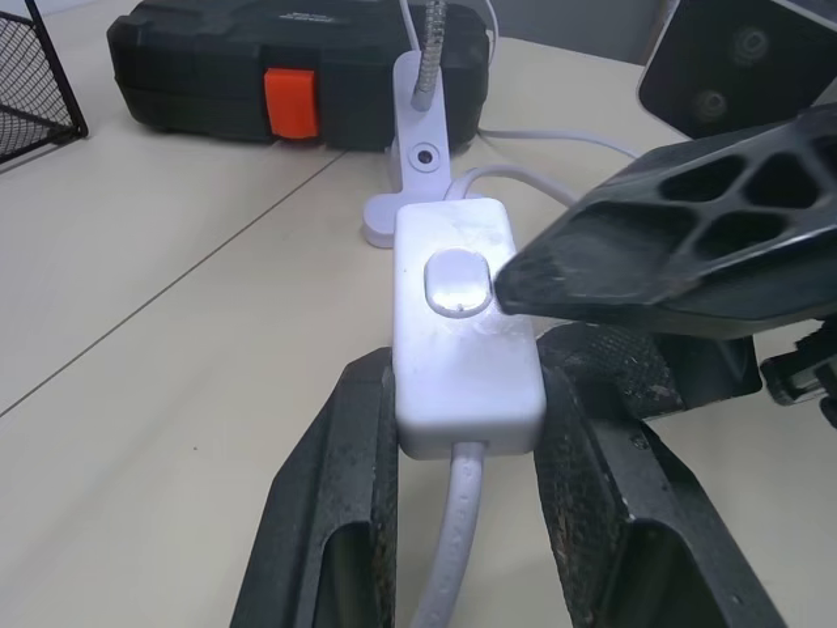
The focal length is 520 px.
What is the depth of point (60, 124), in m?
0.34
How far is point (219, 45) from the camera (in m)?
0.31
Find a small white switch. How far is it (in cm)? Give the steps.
Location: (458, 275)
Opposite edges: (425, 283), (489, 283)
Size in pixels = 489 - 425 = 64 px
Physical size ≈ 1.1 cm
Distance = focal length · physical size / size in pixels = 520 · 1.1 / 64 = 8.9 cm
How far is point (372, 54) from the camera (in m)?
0.31
